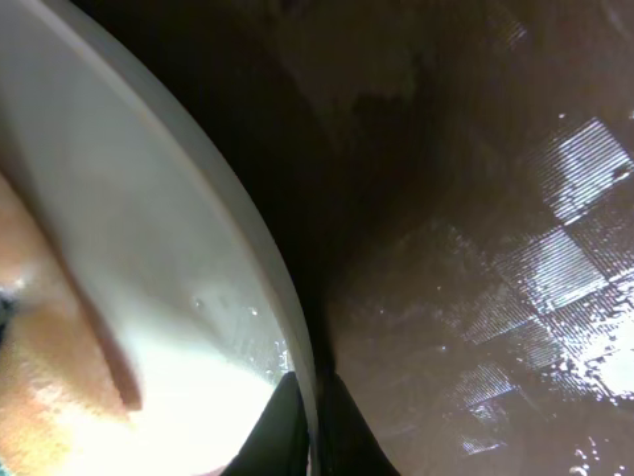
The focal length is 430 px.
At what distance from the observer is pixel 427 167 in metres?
0.070

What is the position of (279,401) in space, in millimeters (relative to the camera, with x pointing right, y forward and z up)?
(-7, 77, -30)

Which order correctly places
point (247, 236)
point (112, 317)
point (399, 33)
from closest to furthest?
point (399, 33) < point (247, 236) < point (112, 317)

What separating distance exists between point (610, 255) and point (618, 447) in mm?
45

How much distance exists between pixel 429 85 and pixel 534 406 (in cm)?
6.7

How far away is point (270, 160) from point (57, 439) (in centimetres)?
13.3

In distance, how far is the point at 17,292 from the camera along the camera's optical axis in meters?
0.118

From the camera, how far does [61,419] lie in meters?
0.140

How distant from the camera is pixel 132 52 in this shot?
78 millimetres

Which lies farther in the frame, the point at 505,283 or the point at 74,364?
the point at 74,364

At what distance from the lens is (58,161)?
94 mm

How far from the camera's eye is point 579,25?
0.056 m

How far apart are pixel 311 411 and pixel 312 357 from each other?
13mm

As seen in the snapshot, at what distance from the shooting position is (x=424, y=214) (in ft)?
0.242

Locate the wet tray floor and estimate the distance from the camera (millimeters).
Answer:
(554, 265), 71 millimeters

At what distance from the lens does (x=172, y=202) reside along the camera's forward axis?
0.090 meters

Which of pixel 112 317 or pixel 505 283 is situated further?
pixel 112 317

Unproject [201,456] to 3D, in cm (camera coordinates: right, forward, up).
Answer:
(-3.5, 13.0, -6.7)
